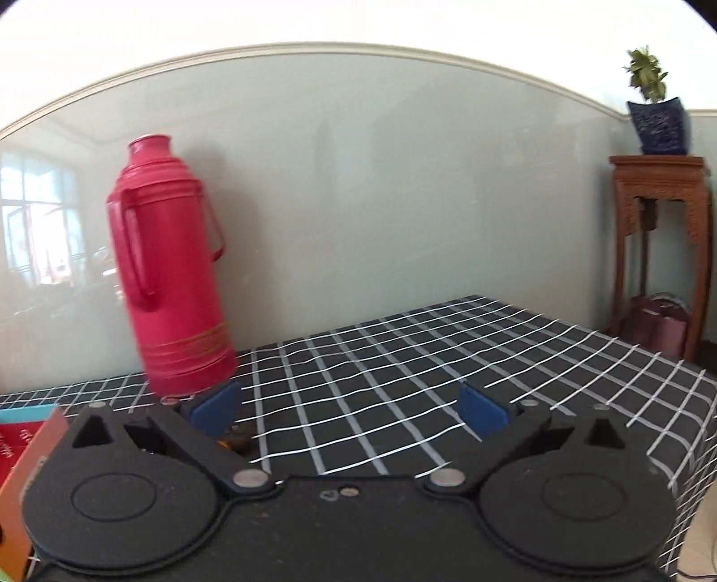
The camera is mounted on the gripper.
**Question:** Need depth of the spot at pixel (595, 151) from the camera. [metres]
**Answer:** 0.764

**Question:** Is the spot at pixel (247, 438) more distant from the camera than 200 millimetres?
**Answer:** yep

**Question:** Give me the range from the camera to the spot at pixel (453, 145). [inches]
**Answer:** 24.0

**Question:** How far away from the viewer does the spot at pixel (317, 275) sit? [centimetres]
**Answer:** 57.6

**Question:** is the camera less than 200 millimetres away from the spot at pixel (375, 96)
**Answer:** nope

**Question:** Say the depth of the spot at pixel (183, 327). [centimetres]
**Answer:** 39.1

